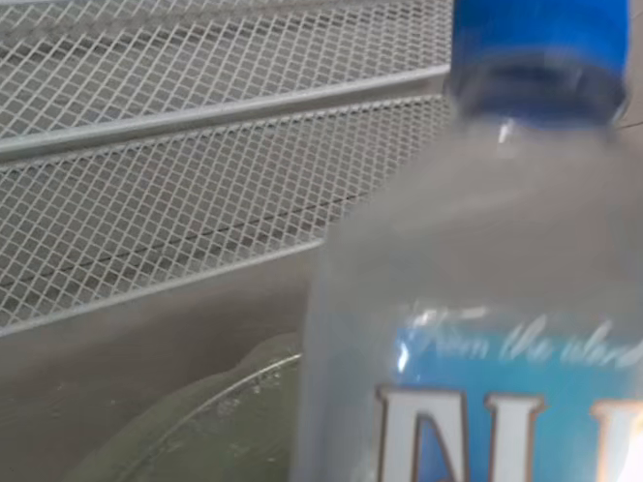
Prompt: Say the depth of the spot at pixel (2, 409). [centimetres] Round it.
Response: 47

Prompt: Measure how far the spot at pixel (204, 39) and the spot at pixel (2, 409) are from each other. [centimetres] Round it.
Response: 26

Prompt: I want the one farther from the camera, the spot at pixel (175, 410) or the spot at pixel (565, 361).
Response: spot at pixel (175, 410)

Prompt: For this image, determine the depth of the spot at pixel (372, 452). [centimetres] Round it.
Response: 8

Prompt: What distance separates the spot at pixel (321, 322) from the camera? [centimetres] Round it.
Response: 9

